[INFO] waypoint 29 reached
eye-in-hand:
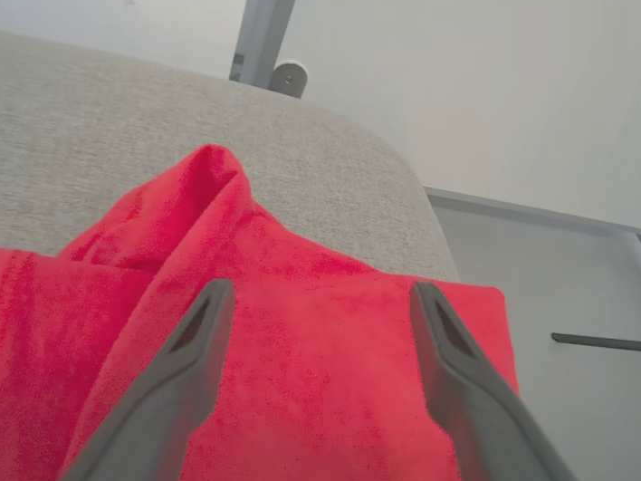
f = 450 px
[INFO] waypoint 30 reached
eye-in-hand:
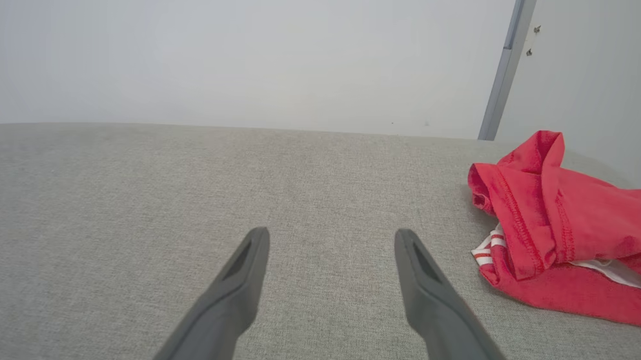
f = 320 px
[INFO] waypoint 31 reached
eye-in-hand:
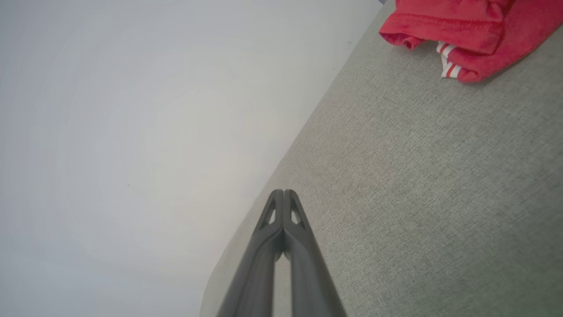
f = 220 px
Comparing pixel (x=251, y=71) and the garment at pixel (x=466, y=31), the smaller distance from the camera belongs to the garment at pixel (x=466, y=31).
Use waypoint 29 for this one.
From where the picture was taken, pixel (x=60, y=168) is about 23.3 centimeters away.
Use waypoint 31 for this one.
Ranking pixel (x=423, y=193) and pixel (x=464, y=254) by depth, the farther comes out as pixel (x=423, y=193).
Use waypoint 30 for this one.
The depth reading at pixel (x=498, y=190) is 26.0 centimeters.
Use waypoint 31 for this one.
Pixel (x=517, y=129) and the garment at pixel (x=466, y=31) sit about 7.7 centimeters from each other.
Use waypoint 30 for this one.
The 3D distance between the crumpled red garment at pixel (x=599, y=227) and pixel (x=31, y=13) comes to 89.6 centimeters.
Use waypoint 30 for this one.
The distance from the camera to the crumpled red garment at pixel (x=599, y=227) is 21.1 centimeters.
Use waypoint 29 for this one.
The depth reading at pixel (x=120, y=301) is 16.6 centimeters.
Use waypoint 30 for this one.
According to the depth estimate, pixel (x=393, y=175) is 33.6 centimeters from the camera.
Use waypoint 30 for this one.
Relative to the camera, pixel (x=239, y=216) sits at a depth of 27.9 centimeters.
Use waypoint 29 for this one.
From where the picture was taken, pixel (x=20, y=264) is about 16.1 centimeters away.
